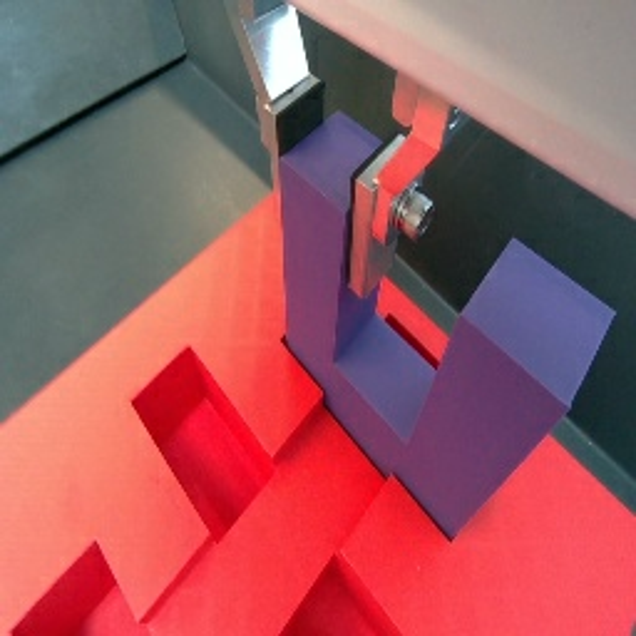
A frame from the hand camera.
1. Compute the depth of the spot at pixel [90, 490] in camera coordinates.
A: 16.2 cm B: 45.9 cm C: 27.3 cm
A
2. Please tell me the depth of the spot at pixel [70, 503] as seen from the camera.
A: 11.0 cm B: 16.0 cm
B
3. Give me the range from the camera to the spot at pixel [562, 177].
A: 2.6 cm B: 20.8 cm C: 10.4 cm D: 5.2 cm
B
4. Say the depth of the spot at pixel [197, 299].
A: 5.1 cm B: 10.2 cm C: 20.6 cm D: 2.5 cm
C
5. In this picture, how far from the camera is the spot at pixel [113, 517]?
A: 11.2 cm B: 15.8 cm
B
6. Estimate depth: the spot at pixel [527, 580].
A: 30.0 cm B: 7.8 cm C: 15.4 cm
C
7. Roughly how far is the spot at pixel [113, 517] from the spot at pixel [527, 580] in the actual scene?
A: 27.3 cm B: 44.1 cm C: 71.3 cm D: 16.9 cm
D
8. Could you estimate how far the spot at pixel [468, 478] is from the camera?
A: 13.4 cm B: 59.2 cm C: 6.4 cm D: 28.1 cm
A
